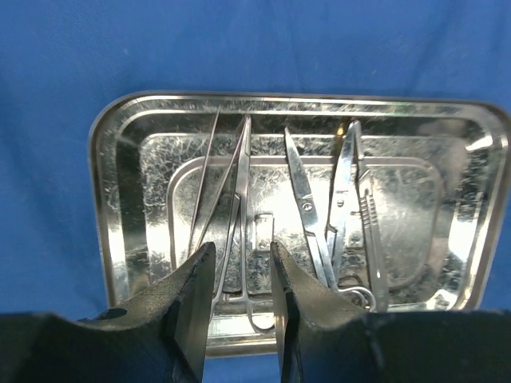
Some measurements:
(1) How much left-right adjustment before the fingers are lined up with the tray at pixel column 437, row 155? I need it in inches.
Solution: 4.6 to the right
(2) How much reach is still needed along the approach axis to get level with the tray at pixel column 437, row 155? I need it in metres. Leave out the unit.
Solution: 0.064
